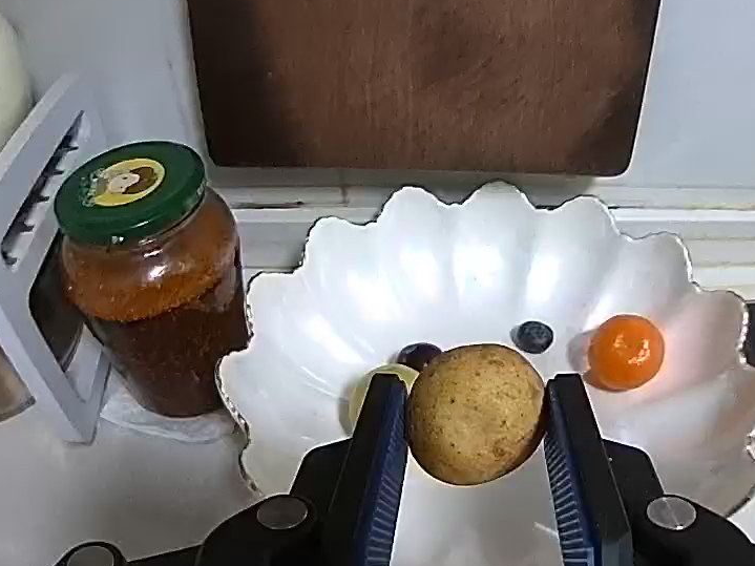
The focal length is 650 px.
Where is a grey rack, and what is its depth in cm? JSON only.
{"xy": [30, 271], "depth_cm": 27.0}
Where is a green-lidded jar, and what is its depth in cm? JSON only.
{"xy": [153, 281], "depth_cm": 28.3}
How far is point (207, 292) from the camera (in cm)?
30.2
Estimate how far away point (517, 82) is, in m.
0.361
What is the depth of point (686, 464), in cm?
31.1
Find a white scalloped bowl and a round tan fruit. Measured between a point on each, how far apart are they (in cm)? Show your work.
White scalloped bowl: pixel (324, 271), depth ≈ 37.8 cm
Round tan fruit: pixel (477, 415), depth ≈ 10.7 cm
Gap in the image plane ≈ 9.0 cm
Depth gap = 37.8 − 10.7 = 27.1 cm
Distance = √(gap in the image plane² + depth gap²) = √(9.0² + 27.1²) = 28.6 cm
